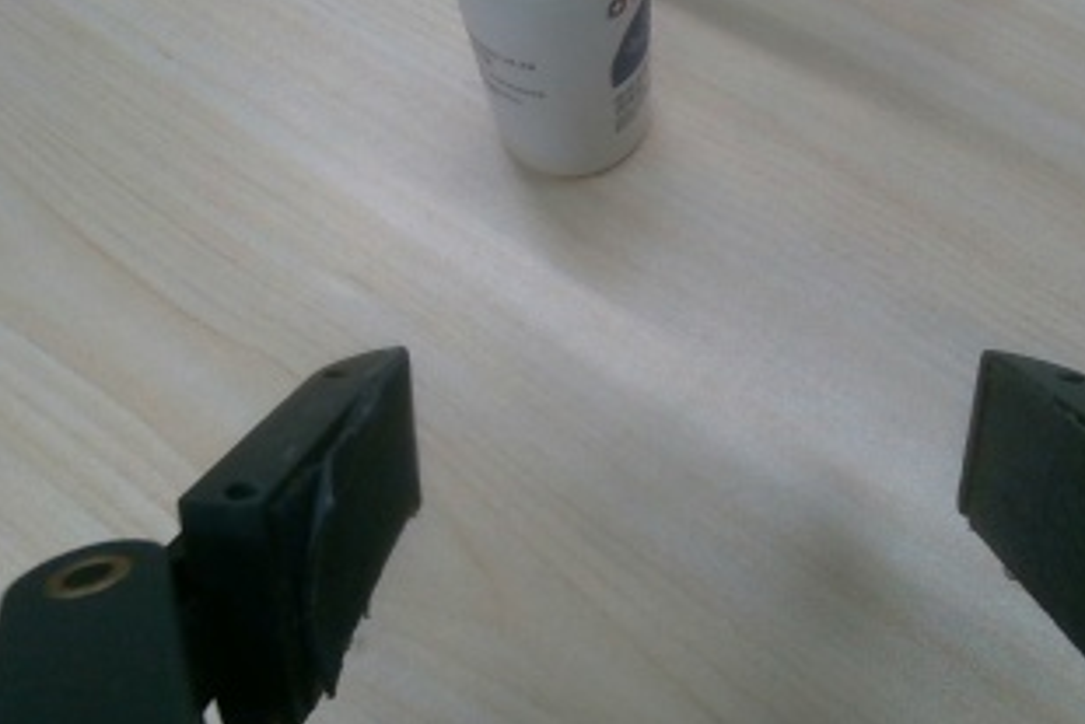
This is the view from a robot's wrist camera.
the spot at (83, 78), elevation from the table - 0.0 inches
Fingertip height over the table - 0.9 inches
